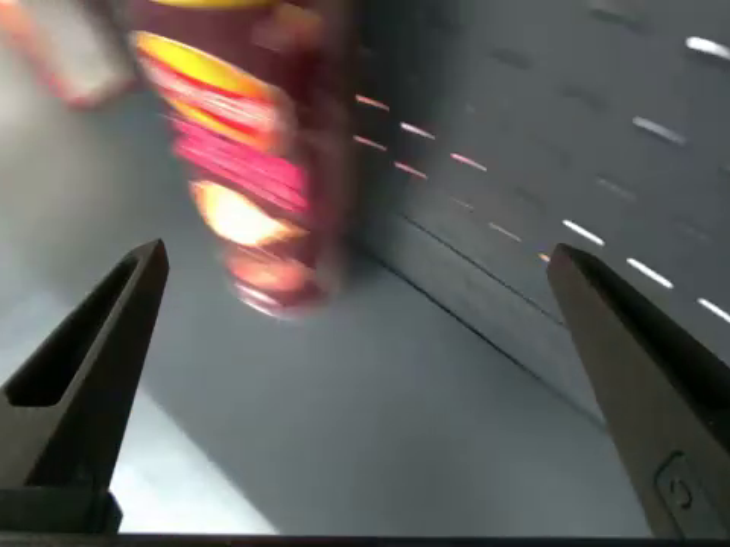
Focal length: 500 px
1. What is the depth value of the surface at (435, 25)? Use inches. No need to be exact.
The depth is 7 in.
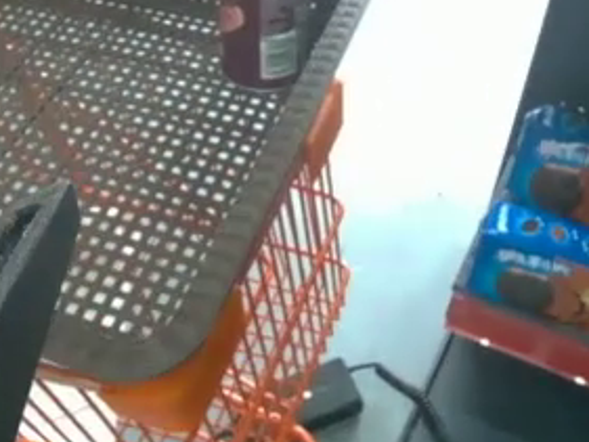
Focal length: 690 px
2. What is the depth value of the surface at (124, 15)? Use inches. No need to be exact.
The depth is 21 in.
